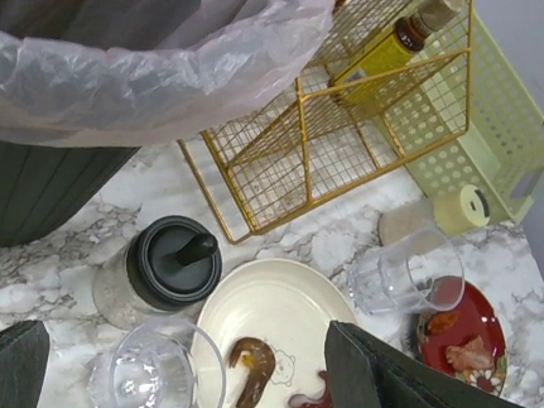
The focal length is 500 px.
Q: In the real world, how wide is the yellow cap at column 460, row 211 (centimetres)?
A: Approximately 5.5 centimeters.
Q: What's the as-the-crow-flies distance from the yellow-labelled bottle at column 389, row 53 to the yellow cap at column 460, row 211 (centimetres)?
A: Approximately 17.2 centimeters.
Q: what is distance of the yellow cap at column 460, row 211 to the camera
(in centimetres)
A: Approximately 50.0 centimeters.
